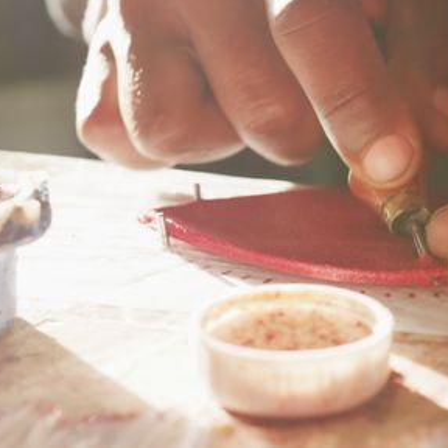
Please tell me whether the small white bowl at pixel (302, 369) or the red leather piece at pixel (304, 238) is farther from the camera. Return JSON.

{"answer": "red leather piece"}

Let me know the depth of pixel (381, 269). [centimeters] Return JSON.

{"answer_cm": 46.3}

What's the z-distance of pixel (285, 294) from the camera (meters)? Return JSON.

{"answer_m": 0.414}

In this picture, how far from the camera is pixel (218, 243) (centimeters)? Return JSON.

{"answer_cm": 48.3}

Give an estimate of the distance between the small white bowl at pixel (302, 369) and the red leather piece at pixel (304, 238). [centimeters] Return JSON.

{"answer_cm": 12.6}

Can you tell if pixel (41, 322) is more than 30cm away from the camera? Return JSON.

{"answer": true}

